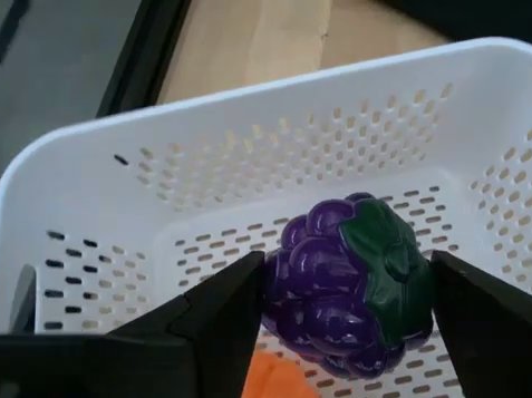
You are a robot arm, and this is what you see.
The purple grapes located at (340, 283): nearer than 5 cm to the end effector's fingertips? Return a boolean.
True
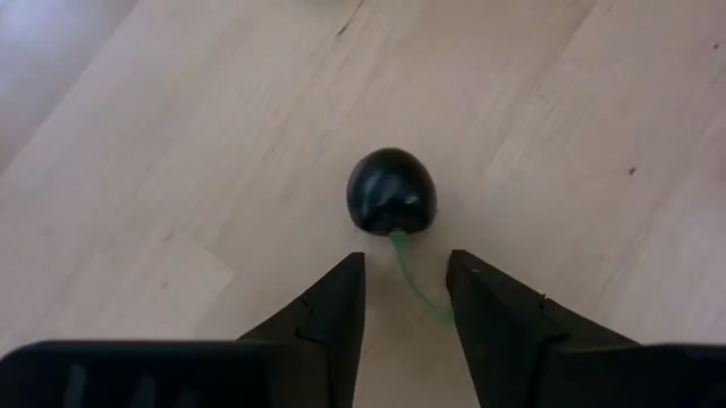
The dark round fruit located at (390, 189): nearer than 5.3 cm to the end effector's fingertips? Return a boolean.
True
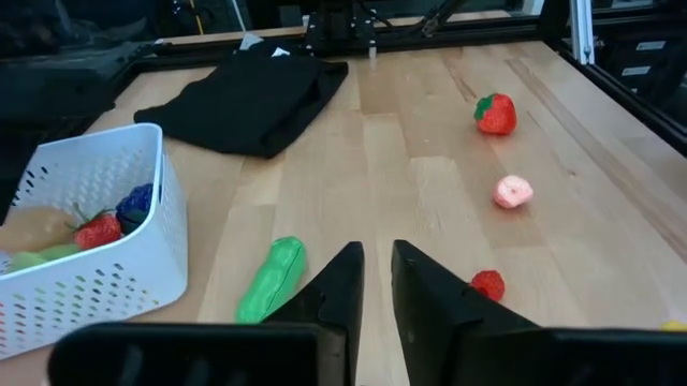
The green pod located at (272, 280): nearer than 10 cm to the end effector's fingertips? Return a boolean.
False
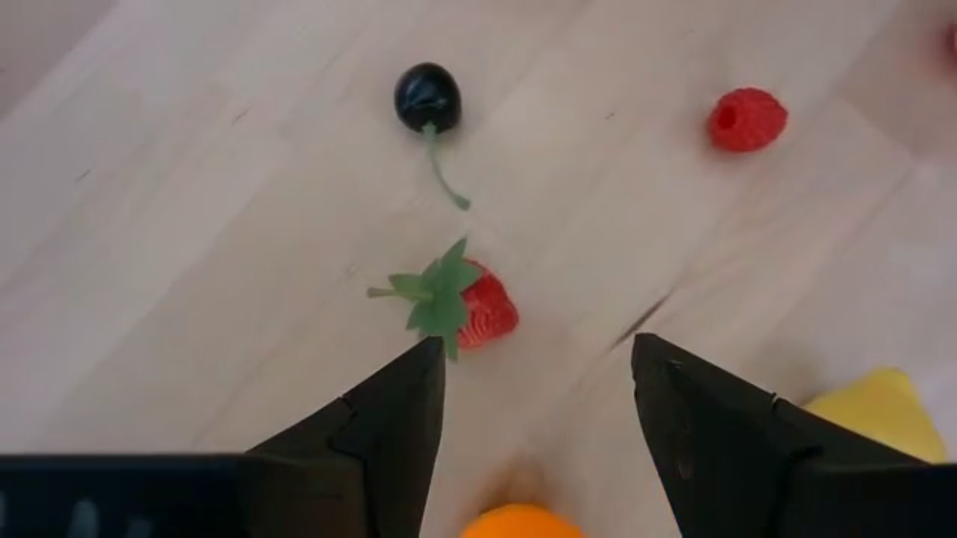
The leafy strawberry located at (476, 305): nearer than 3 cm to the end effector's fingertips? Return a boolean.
False
